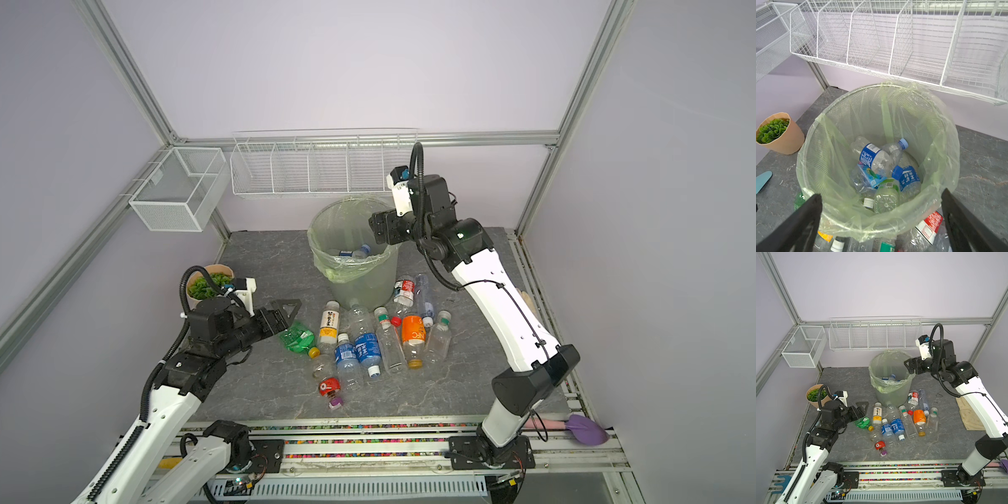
The arm's lateral step to align the jaws with the bin at column 874, row 157 is 1.5 cm left.
The z-distance from the camera to the bin at column 874, row 157 is 36.1 cm.
